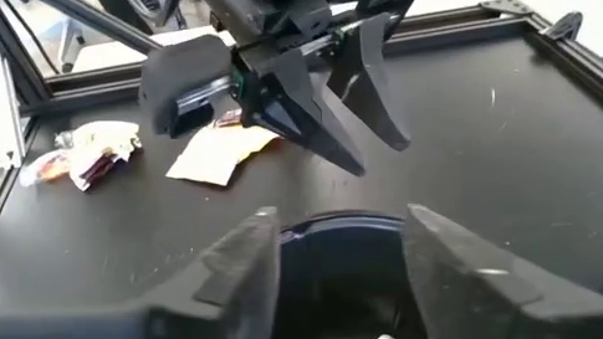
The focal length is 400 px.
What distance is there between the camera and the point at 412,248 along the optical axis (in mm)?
99

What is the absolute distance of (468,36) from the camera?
0.604 meters

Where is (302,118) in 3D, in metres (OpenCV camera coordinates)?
(0.001, -0.028, 0.220)

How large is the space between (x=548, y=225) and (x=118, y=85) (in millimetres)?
555

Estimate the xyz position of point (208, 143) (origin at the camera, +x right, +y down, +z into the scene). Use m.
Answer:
(-0.109, -0.031, 0.471)

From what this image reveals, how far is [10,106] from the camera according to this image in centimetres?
49.5

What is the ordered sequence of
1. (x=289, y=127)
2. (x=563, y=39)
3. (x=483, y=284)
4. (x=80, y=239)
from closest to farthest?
(x=483, y=284), (x=289, y=127), (x=80, y=239), (x=563, y=39)

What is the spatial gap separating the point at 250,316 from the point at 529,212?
38.3 centimetres

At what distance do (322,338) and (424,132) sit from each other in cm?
27.3

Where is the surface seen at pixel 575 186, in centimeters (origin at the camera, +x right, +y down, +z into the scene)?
(27.3, 1.7, 40.1)

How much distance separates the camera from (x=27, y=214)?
43.4 centimetres

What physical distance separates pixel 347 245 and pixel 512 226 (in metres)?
0.207

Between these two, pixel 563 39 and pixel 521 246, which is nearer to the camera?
pixel 521 246

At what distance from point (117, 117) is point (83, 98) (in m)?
0.065

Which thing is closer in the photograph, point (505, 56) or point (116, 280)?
point (116, 280)

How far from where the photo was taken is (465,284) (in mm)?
73

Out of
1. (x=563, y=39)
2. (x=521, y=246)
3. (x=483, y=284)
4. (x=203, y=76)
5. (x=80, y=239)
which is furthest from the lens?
(x=563, y=39)

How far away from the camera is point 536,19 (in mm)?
598

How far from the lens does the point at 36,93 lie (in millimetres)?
542

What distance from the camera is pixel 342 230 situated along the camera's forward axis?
0.243 m

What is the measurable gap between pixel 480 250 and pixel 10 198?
52.2 centimetres

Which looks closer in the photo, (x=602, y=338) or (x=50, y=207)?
(x=602, y=338)

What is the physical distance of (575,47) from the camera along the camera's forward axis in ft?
1.794
